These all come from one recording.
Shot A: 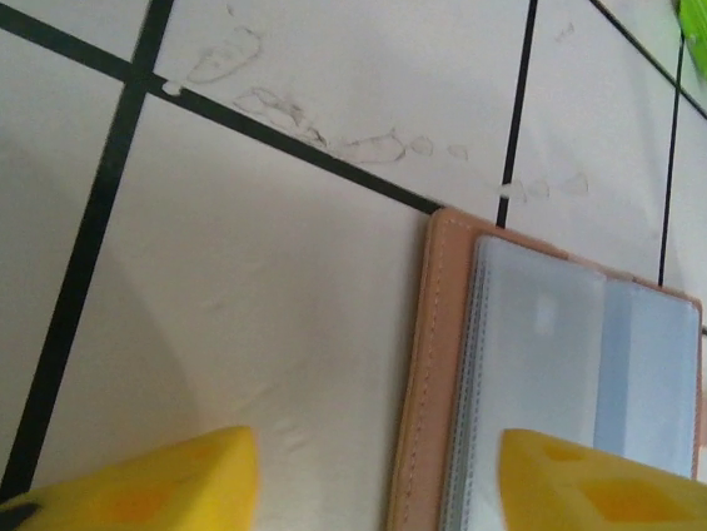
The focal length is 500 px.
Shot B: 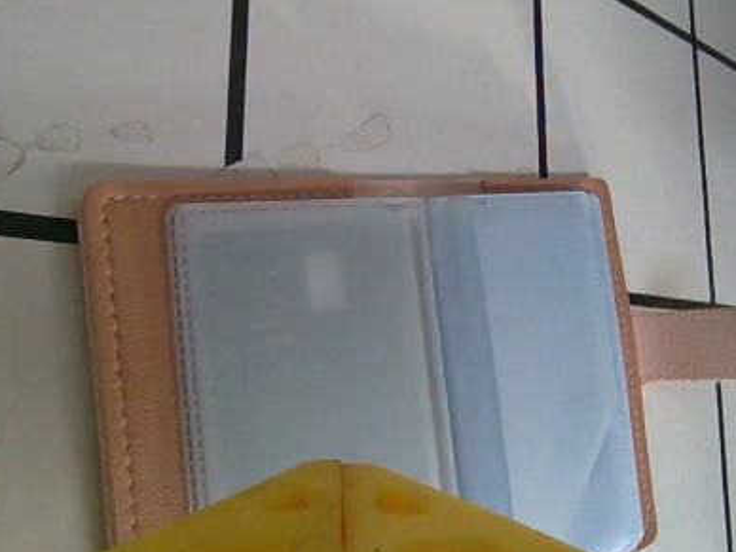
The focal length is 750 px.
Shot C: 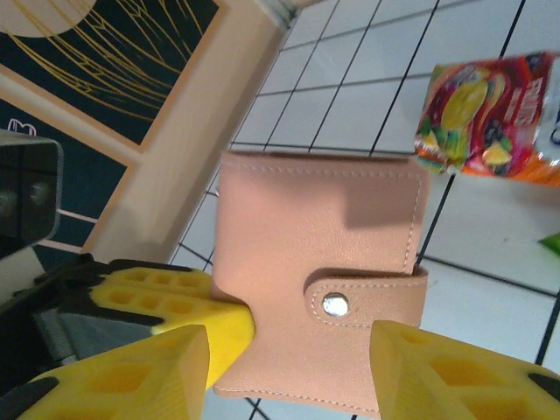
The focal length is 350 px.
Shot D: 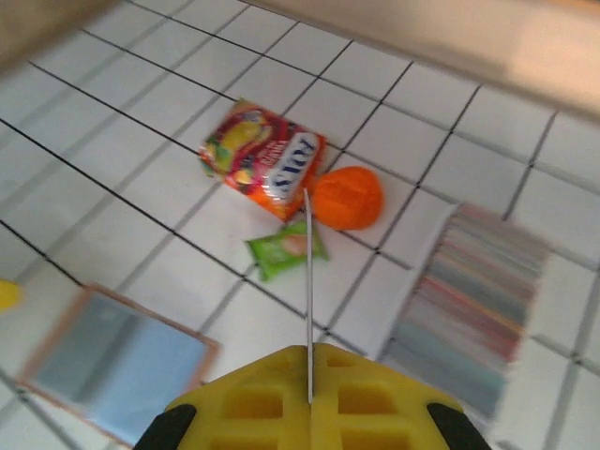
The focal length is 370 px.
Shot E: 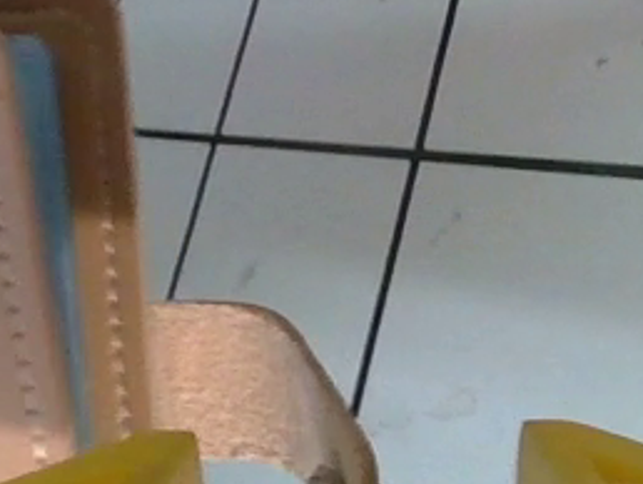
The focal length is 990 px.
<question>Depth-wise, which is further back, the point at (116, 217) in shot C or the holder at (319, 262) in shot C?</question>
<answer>The point at (116, 217) in shot C</answer>
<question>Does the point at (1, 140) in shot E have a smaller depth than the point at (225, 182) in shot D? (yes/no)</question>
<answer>Yes</answer>
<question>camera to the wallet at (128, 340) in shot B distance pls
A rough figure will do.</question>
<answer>117 mm</answer>
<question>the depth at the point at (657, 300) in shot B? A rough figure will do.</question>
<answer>245 mm</answer>
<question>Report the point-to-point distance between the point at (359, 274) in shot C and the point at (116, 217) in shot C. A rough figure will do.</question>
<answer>576 mm</answer>
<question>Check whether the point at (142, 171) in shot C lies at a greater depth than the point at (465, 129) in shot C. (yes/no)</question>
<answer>Yes</answer>
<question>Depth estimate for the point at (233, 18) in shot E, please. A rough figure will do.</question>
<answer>391 mm</answer>
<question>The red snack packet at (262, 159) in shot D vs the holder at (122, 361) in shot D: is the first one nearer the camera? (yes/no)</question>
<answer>No</answer>
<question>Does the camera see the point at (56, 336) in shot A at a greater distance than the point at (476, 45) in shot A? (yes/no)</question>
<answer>No</answer>
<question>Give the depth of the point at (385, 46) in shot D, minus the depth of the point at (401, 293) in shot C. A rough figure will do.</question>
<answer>429 mm</answer>
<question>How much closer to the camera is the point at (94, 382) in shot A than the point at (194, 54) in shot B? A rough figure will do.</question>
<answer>51 mm</answer>
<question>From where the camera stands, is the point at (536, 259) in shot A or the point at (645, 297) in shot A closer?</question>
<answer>The point at (536, 259) in shot A</answer>
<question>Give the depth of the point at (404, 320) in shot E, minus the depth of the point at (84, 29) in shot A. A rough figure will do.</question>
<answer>213 mm</answer>
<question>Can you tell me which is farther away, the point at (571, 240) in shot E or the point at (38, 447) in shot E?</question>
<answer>The point at (571, 240) in shot E</answer>
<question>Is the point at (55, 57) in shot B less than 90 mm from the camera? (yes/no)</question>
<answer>No</answer>
